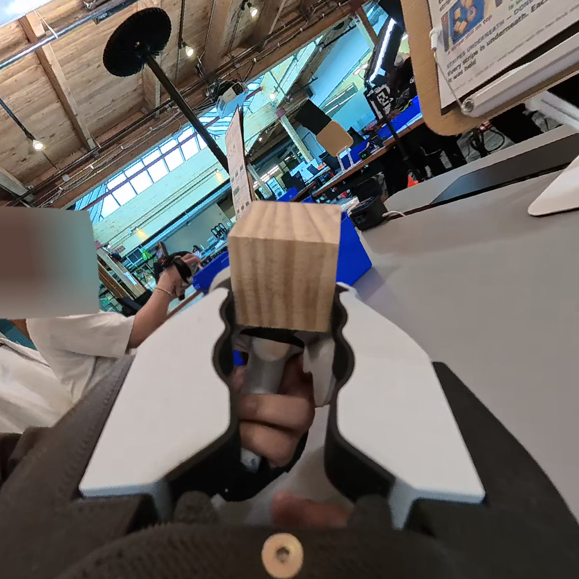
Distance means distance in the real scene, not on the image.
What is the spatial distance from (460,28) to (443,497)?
425 millimetres

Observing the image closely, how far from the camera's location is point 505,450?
6.9 centimetres

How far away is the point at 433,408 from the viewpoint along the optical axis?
3.10 inches

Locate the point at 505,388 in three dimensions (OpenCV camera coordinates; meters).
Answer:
(0.141, 0.066, 0.226)

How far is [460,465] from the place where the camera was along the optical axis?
2.59 inches

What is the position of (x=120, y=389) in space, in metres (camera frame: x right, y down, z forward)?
(-0.040, 0.024, 0.081)

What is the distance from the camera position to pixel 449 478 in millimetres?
63

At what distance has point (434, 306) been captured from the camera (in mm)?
367

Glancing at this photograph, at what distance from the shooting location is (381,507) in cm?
5.8

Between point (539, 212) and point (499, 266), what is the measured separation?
0.090 m

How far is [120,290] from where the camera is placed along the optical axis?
4923mm

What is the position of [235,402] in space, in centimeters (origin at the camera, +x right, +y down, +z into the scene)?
(-1.2, 2.6, 7.8)

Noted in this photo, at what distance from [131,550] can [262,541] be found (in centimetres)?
1.9

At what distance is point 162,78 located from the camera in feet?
6.376

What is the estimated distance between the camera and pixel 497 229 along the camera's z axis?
1.381 ft

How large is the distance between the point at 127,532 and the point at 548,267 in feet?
1.171
